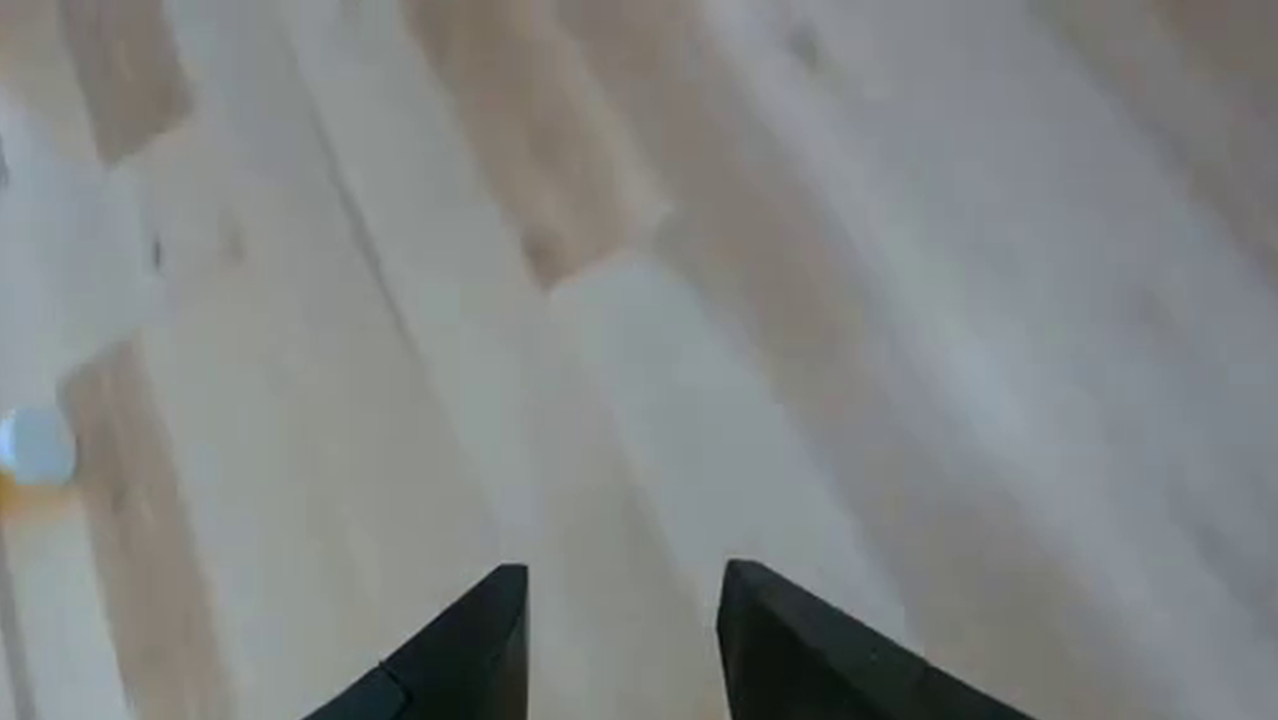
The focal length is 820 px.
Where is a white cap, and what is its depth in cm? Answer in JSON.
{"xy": [31, 443], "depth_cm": 27.5}
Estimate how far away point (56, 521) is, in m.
0.284
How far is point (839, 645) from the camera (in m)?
0.079
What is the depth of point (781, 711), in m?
0.084
